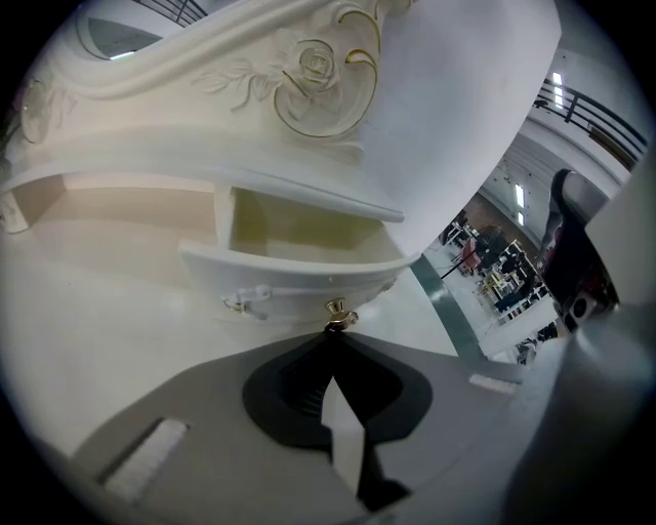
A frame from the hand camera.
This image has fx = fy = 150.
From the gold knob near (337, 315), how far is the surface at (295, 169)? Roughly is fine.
11 centimeters
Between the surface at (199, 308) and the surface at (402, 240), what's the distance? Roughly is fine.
54 centimeters
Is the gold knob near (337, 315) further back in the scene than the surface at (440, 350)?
no
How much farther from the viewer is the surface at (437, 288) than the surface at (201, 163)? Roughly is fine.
183 centimeters
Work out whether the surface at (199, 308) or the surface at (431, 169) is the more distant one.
the surface at (431, 169)
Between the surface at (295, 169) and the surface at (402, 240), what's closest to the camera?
the surface at (295, 169)
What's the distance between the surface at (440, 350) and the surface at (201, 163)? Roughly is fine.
33 centimeters
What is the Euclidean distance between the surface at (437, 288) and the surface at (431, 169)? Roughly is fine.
213 centimeters
